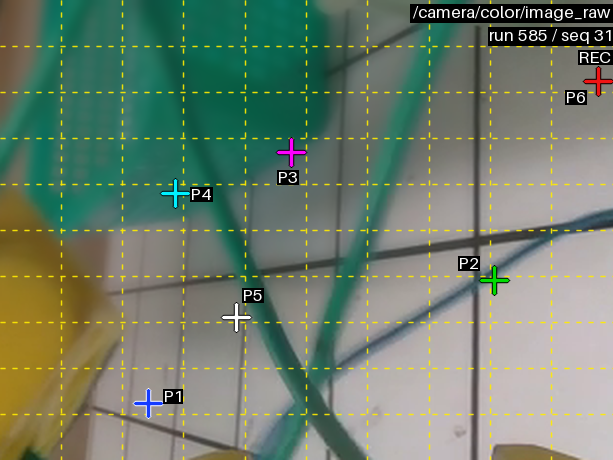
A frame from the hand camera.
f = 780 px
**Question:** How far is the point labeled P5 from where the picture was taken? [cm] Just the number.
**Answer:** 46.7

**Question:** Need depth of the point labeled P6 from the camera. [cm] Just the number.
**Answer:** 24.5

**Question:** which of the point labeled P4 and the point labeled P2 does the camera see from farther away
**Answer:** point labeled P4

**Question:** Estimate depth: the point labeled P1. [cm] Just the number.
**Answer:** 58.3

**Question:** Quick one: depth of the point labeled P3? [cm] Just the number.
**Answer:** 41.8

